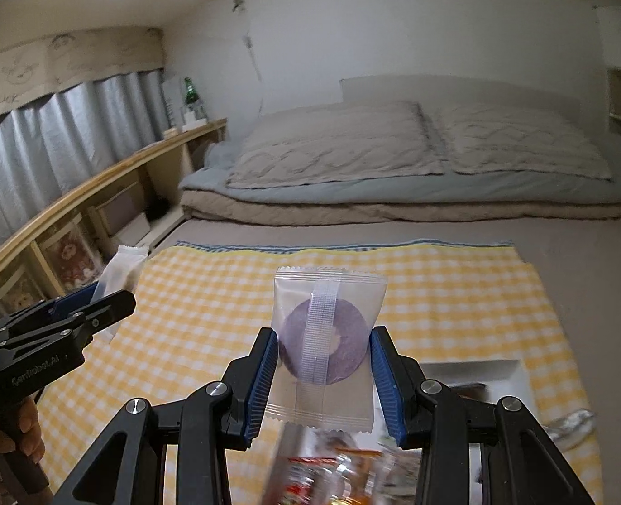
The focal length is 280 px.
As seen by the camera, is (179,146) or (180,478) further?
(179,146)

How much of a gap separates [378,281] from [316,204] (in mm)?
697

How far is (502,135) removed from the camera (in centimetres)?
68.1

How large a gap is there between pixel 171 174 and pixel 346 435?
1.065 meters

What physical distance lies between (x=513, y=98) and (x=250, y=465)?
1.427m

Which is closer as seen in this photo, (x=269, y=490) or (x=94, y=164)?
(x=269, y=490)

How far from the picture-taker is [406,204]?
29.21 inches

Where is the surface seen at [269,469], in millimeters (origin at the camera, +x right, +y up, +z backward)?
(-47, -233, -232)

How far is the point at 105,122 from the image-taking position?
0.824m

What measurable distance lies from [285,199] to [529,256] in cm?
68.7

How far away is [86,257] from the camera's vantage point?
61.8cm

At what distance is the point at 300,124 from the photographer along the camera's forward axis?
3.097 feet

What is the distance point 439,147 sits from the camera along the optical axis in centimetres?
79.4

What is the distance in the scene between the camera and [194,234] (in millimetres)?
849

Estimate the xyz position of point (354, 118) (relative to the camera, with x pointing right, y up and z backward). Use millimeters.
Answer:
(152, 475, -902)

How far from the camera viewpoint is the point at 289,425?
11.42 inches

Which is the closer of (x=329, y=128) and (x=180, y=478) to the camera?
(x=180, y=478)

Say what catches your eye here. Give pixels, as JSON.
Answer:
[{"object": "purple ring snack", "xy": [327, 333]}]
